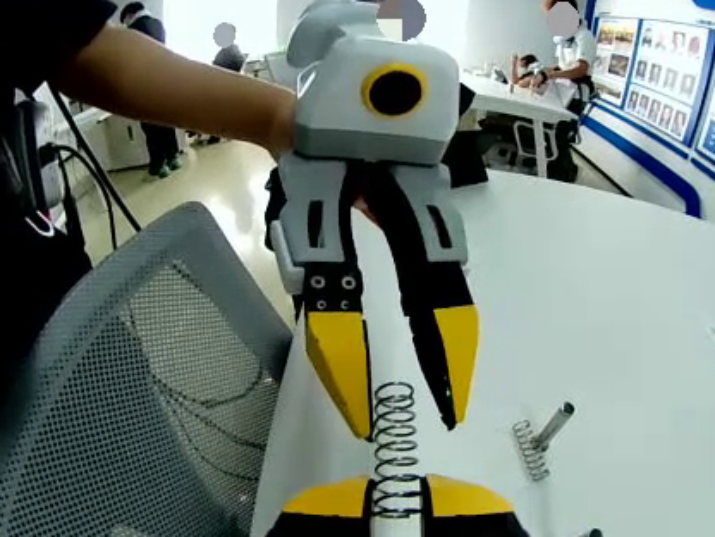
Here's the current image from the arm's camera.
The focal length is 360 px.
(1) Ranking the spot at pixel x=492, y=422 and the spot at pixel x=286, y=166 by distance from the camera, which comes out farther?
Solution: the spot at pixel x=492, y=422
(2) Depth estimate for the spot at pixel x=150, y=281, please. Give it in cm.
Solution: 24.2 cm
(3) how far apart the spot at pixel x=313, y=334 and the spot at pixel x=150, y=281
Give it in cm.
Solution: 17.7 cm
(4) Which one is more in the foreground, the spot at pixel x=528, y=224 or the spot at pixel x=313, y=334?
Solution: the spot at pixel x=313, y=334
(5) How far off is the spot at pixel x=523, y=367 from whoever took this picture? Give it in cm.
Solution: 31.6 cm
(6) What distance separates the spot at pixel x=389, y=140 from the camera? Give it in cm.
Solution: 16.6 cm
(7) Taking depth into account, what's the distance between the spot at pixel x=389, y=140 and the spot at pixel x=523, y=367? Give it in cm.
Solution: 26.1 cm
